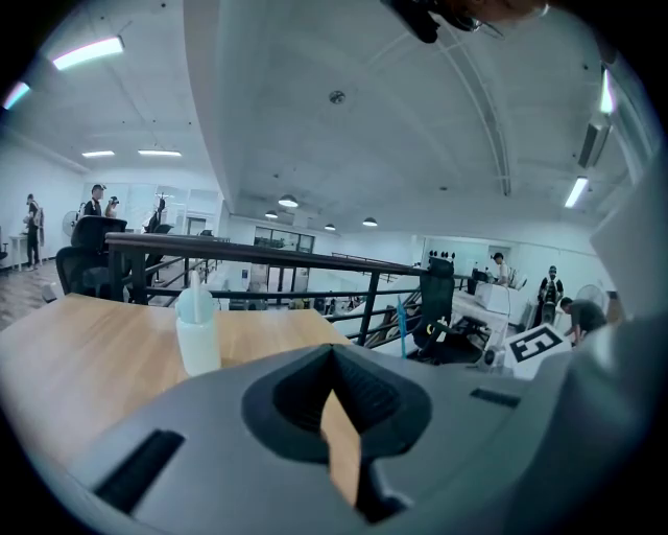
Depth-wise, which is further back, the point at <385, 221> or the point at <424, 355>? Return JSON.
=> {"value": "point at <385, 221>"}
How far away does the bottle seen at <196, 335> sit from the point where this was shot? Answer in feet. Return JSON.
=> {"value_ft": 0.7}
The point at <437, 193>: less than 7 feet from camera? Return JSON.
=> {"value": false}
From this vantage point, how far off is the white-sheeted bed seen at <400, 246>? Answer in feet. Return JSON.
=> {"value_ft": null}
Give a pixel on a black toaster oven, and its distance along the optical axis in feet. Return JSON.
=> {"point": null, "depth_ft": null}
